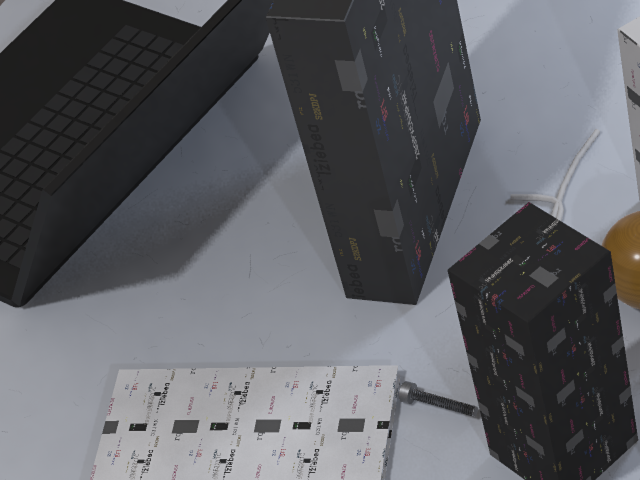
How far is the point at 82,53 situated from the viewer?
179.3 cm

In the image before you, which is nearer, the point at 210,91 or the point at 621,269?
the point at 621,269

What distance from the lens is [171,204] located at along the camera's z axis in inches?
65.33

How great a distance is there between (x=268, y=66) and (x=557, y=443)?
535 mm

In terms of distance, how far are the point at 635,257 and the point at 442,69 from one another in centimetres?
21.5

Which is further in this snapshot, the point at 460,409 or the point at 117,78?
the point at 117,78

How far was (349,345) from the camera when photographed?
1.520 m

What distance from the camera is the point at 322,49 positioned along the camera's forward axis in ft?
4.463

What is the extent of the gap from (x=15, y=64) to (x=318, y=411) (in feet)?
1.655

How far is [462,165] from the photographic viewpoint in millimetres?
1615

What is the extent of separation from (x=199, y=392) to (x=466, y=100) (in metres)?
0.316

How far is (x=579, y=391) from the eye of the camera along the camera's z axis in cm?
132.6

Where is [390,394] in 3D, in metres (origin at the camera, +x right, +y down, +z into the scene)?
(0.050, 0.109, 1.466)

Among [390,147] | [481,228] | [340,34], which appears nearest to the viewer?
[340,34]

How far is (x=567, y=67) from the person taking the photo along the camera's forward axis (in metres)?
1.676

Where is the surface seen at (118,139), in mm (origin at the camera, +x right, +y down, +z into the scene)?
(-145, -72, 1498)

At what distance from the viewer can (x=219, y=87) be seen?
1703 mm
